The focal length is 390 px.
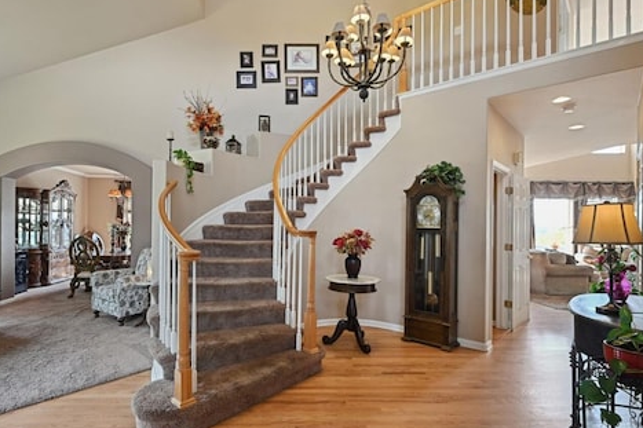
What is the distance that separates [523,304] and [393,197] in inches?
96.2

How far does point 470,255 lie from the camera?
14.2ft

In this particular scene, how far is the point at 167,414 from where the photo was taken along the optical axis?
2.19 meters

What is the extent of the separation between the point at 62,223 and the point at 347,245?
7.90 meters

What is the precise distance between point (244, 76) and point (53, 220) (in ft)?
19.1

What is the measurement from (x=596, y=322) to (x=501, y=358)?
1996 millimetres

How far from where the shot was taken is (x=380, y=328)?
4806 millimetres

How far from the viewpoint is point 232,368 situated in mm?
2866

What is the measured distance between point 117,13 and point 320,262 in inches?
173

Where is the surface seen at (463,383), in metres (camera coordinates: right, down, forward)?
(1.15, 1.40, 3.27)

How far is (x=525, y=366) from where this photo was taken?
12.2ft

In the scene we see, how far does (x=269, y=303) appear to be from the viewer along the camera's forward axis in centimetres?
355

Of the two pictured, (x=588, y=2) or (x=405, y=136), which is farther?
(x=588, y=2)

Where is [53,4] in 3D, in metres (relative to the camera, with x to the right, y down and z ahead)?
(-3.36, -2.61, 4.68)

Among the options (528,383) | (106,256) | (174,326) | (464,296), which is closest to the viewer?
(174,326)

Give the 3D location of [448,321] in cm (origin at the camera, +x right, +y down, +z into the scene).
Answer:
(129, 113, 416)

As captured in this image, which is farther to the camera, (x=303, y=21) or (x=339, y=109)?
(x=303, y=21)

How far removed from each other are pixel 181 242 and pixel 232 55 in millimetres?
4543

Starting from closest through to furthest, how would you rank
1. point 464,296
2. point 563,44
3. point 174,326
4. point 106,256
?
1. point 174,326
2. point 464,296
3. point 563,44
4. point 106,256

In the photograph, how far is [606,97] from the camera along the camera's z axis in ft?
13.8

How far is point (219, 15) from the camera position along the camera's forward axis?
6.24m

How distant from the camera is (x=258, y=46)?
6.27 metres

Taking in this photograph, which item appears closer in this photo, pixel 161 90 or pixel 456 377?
pixel 456 377
